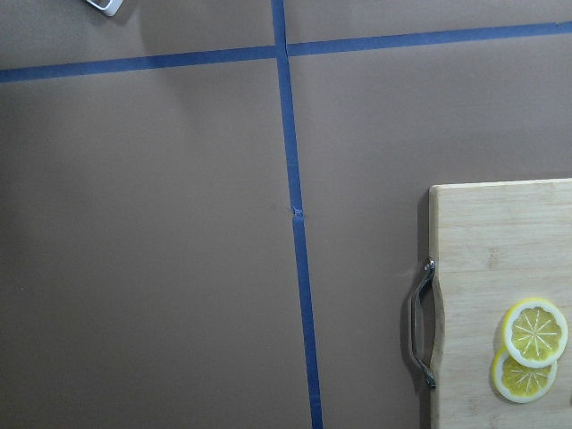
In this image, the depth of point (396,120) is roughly 357 mm.
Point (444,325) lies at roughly 360 mm from the camera.
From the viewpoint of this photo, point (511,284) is 357 mm away.
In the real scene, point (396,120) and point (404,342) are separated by 198 mm, point to point.
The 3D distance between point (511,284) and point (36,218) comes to 412 mm.
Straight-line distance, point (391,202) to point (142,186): 215 mm.
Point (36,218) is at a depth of 355 mm.
